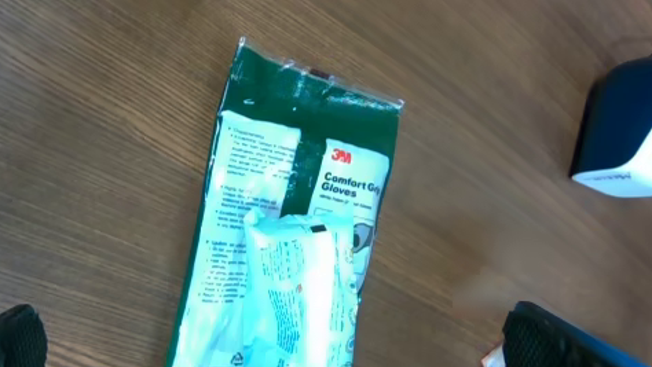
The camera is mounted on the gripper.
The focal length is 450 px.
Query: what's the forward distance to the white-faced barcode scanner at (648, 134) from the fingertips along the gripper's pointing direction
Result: 26 centimeters
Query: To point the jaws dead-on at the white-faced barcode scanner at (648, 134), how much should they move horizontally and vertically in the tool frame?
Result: right: 30 centimeters, down: 6 centimeters
